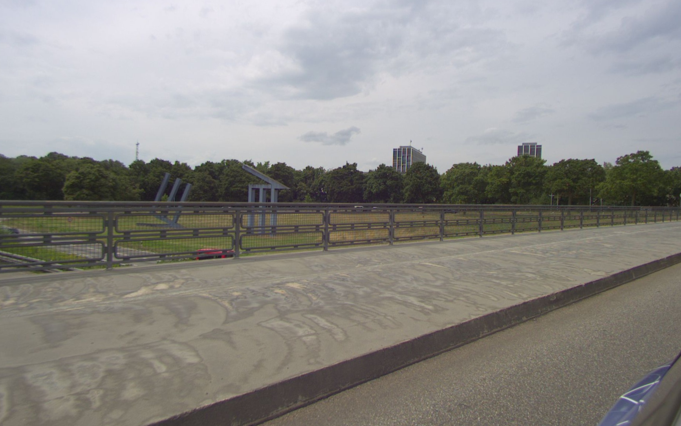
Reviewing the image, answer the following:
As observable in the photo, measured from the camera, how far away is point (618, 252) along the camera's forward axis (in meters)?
10.3

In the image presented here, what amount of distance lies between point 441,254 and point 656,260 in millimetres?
5033

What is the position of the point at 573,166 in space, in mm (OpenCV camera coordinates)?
(44166, -8418, 75442)

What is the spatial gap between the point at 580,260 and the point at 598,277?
78.6 inches

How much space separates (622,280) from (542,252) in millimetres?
2105

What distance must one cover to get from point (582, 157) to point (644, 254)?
7961cm

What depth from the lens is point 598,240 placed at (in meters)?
13.0

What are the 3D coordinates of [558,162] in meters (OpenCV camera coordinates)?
(43.37, -9.56, 78.88)

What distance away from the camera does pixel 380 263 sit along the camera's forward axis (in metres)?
7.48

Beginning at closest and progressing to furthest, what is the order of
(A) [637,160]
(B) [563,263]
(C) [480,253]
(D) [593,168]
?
(B) [563,263] < (C) [480,253] < (A) [637,160] < (D) [593,168]

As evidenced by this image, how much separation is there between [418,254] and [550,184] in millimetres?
80280

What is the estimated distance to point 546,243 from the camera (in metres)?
11.6

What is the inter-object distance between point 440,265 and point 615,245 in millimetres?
7421

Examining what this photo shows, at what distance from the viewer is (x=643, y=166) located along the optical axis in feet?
210

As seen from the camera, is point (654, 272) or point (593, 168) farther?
point (593, 168)

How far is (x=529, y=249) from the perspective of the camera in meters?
10.3

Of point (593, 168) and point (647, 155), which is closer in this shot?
point (647, 155)

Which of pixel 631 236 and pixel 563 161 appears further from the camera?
pixel 563 161

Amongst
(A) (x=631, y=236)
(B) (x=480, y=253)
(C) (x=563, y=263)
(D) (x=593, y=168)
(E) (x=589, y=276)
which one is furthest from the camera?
(D) (x=593, y=168)

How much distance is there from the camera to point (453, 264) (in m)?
7.65

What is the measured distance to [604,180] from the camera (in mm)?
74066

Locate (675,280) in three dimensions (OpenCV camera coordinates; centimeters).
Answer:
(658, 127, 799)

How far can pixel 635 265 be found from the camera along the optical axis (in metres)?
8.36
